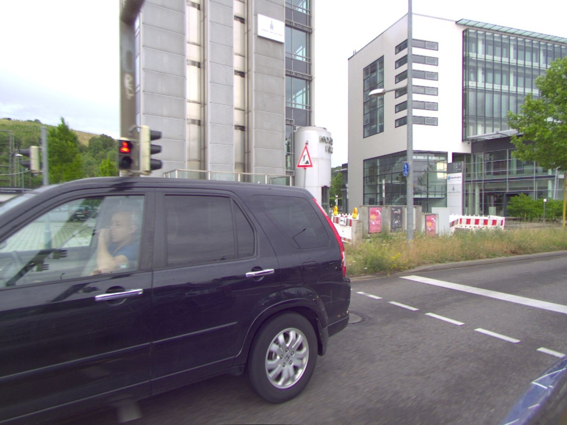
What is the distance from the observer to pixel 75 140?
29.7 meters

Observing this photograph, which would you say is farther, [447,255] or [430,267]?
[447,255]

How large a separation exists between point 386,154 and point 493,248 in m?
36.5

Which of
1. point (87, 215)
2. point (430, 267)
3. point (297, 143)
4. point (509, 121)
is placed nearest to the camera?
point (87, 215)

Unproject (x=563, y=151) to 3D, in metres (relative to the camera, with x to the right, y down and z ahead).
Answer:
(13.27, -2.78, 17.62)

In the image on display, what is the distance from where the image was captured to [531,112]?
58.8 feet

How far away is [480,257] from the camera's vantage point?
10321 millimetres

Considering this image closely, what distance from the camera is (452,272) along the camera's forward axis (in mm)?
8561

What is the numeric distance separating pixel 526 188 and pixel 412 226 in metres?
35.0

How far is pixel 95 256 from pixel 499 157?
48329 millimetres

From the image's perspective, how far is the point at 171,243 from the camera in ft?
12.0

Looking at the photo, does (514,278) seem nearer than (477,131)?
Yes

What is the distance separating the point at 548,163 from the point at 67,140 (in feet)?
114

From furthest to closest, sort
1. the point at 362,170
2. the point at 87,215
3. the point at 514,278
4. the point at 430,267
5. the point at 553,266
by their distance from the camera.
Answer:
the point at 362,170 → the point at 553,266 → the point at 430,267 → the point at 514,278 → the point at 87,215

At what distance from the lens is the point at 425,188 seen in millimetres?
46785

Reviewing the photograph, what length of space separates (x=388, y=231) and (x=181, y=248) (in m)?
9.55

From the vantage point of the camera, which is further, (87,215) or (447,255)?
(447,255)

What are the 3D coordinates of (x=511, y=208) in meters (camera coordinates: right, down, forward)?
(22.06, -0.35, 35.71)

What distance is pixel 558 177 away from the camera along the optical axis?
125ft

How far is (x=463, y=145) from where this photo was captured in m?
44.4

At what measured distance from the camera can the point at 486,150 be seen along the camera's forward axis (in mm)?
43839

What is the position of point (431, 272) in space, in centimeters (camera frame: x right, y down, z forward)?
(341, 133, 842)

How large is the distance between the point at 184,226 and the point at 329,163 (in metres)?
23.9
